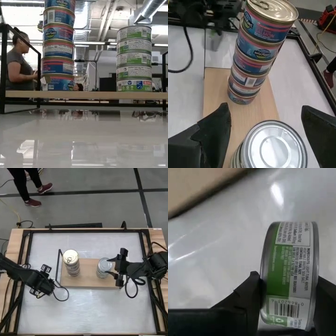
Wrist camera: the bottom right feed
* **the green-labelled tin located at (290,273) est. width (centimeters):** 3
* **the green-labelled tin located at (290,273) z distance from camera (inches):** 3
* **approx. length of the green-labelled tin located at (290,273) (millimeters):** 68
